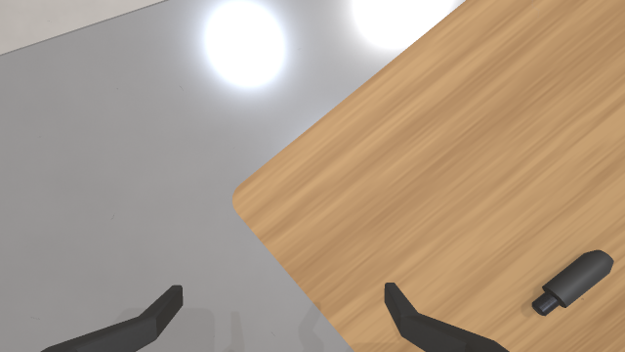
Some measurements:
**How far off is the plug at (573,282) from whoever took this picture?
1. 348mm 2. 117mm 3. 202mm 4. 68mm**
3.

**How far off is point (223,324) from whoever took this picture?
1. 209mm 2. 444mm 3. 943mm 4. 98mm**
1.

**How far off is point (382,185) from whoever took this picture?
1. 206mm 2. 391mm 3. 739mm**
1.

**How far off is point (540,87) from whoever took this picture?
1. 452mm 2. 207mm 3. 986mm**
2.

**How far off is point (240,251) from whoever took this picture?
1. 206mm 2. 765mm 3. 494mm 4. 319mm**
1.

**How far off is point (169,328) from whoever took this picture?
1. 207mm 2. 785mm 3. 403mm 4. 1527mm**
1.

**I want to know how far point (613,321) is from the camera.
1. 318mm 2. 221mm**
2.

